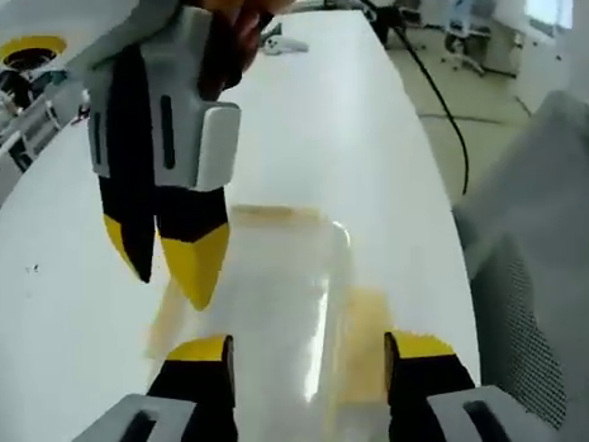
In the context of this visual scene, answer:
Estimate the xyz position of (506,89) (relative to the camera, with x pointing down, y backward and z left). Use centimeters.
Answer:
(-146.4, -203.4, -235.3)

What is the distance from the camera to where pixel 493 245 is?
0.208 meters

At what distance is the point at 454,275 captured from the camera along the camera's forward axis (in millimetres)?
209

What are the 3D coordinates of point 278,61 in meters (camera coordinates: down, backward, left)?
(-0.421, -0.622, 0.049)

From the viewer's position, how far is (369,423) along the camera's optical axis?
147mm

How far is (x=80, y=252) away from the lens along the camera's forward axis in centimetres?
29.3

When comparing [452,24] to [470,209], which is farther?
[452,24]

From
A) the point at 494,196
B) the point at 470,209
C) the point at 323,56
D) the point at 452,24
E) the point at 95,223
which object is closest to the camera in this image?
the point at 494,196

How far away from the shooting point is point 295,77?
52.4 cm

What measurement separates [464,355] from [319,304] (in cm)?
13.0

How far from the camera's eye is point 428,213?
0.256 m

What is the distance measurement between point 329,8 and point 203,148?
311.0 centimetres

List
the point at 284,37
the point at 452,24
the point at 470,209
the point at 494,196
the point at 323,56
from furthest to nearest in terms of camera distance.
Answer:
the point at 452,24 > the point at 284,37 > the point at 323,56 > the point at 470,209 > the point at 494,196

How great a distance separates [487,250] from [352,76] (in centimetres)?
44.3

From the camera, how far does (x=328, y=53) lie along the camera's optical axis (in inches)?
24.37

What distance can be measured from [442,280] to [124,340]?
0.308 meters

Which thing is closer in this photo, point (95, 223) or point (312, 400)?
point (312, 400)

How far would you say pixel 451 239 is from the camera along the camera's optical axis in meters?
0.232

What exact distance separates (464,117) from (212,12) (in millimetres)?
2291

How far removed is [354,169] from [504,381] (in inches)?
11.20

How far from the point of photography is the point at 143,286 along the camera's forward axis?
0.814 feet

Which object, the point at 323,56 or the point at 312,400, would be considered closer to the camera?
the point at 312,400

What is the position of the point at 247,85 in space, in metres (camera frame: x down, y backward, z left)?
(-0.297, -0.534, 0.107)
